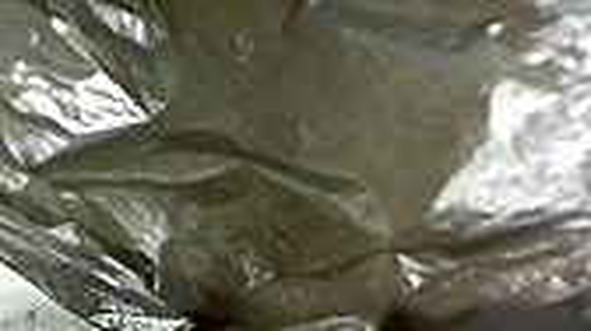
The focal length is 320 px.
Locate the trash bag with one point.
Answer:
[290, 114]

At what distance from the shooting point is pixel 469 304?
0.432 ft

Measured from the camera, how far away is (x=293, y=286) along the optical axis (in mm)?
141

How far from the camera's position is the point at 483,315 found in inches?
4.26

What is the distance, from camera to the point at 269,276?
0.14 m

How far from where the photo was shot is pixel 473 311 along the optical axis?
0.385 ft
